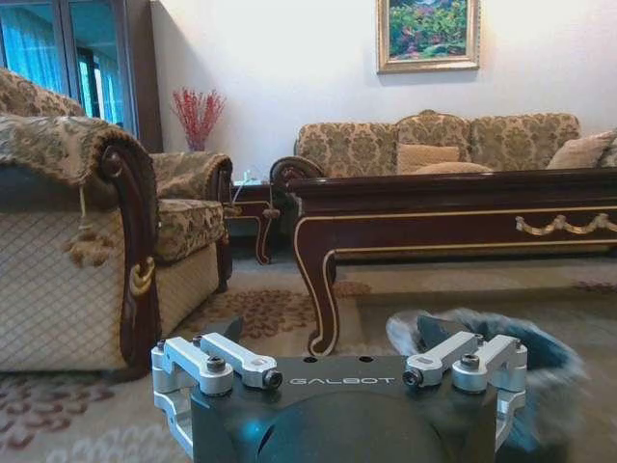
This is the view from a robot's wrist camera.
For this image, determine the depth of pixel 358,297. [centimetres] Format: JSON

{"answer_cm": 168}

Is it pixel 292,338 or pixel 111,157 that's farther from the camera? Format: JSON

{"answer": "pixel 292,338"}

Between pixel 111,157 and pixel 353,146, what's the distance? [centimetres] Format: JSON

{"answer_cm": 214}

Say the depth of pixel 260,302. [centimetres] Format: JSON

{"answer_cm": 167}

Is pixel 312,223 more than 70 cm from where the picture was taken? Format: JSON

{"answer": true}

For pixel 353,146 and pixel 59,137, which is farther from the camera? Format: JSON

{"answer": "pixel 353,146"}

